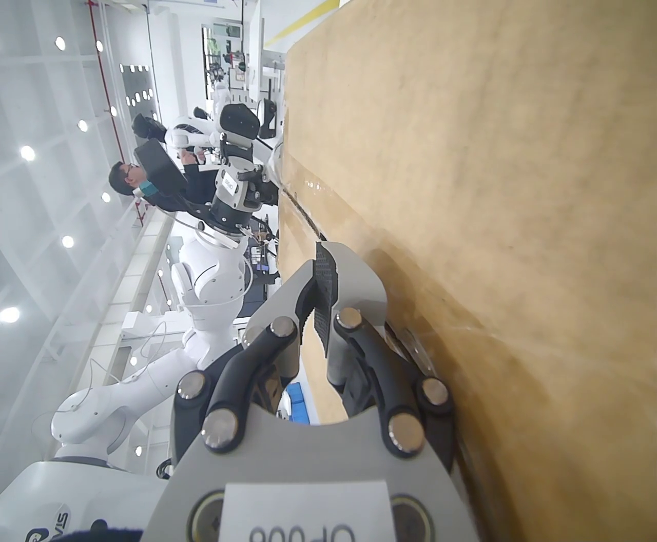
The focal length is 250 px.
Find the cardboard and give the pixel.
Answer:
(487, 206)

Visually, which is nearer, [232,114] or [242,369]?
[242,369]

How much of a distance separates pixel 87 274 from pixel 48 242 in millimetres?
1133

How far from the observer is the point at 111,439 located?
1.534 feet

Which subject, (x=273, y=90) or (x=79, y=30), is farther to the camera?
(x=79, y=30)

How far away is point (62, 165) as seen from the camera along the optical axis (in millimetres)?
4793

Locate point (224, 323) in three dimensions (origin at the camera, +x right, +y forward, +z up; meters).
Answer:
(-0.163, 0.423, -0.107)

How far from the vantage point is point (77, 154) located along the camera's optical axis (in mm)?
5132

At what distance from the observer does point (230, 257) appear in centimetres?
36.2

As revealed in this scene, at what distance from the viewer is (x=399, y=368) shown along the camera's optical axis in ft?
0.23

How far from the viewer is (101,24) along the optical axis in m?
5.08

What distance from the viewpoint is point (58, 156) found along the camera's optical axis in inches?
183.57

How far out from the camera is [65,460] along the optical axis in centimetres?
38.0

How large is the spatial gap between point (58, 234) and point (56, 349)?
2302mm

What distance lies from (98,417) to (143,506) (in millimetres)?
207

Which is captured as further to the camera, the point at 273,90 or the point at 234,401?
the point at 273,90

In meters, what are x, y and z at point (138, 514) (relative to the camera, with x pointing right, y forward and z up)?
(-0.281, 0.341, -0.398)

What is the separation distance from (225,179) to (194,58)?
7629mm
